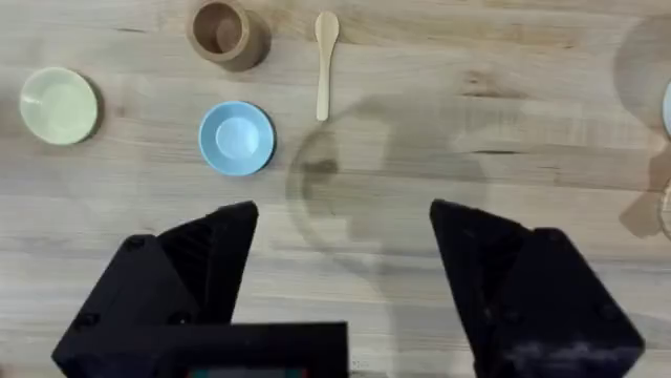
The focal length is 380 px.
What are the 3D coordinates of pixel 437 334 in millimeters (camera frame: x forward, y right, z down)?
(443, 113, 174)

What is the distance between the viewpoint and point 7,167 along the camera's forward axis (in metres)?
0.41

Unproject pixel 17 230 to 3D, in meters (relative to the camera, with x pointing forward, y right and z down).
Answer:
(0.423, -0.357, 0.052)

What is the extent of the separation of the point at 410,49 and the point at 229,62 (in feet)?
0.60

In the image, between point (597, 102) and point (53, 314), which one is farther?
point (53, 314)

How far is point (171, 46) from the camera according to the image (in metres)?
0.40

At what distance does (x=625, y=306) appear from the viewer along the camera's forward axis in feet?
1.44

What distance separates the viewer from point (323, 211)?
0.42 meters

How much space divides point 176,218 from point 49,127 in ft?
0.53

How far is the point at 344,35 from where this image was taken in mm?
399

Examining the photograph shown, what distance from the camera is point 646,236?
1.407 ft

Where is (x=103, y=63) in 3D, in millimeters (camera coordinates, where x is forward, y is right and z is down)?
(401, -248, -126)

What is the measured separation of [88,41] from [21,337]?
1.125 ft

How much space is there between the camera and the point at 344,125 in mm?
411

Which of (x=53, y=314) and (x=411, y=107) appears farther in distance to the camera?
(x=53, y=314)

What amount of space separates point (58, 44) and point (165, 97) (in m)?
0.12

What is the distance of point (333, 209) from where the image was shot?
0.42 metres

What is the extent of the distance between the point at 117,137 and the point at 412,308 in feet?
1.23

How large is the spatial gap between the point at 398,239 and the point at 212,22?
293 mm

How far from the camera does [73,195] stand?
1.374ft

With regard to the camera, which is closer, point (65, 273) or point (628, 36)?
point (628, 36)
